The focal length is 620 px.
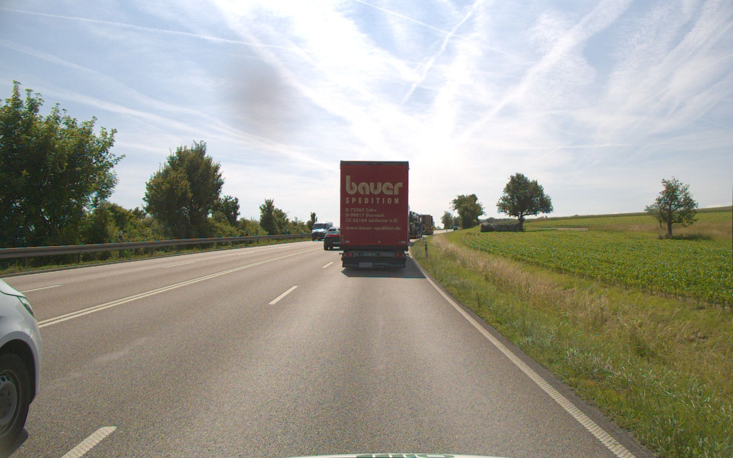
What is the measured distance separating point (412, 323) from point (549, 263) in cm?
2634

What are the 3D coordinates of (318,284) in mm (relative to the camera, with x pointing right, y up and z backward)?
(-1473, -1553, -16936)

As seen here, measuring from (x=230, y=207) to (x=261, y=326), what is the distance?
5322 centimetres

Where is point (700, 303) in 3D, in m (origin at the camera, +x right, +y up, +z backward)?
(9.00, -2.05, -16.93)

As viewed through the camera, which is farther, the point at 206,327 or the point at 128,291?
the point at 128,291

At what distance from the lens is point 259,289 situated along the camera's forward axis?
51.5ft

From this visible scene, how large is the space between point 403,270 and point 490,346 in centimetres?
1494

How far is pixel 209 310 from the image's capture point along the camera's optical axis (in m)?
11.4

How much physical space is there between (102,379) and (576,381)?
484 cm

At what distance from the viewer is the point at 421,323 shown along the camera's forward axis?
33.4ft

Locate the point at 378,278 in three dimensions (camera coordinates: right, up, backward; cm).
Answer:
(19, -156, -1911)

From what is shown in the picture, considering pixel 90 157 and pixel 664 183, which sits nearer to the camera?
pixel 90 157

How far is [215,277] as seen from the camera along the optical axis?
19.7m

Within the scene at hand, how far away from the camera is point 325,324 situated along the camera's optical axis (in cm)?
987

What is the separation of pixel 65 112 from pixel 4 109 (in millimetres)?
2556

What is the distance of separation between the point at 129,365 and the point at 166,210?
129 ft

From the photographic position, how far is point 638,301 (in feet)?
62.2

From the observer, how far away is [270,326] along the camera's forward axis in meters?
9.57

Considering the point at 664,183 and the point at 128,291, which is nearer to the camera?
the point at 128,291

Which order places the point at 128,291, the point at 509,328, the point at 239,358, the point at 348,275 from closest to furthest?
the point at 239,358 → the point at 509,328 → the point at 128,291 → the point at 348,275

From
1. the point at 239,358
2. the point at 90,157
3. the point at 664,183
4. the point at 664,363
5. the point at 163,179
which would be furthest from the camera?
the point at 664,183

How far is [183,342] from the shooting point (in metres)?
8.36

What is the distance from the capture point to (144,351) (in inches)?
304
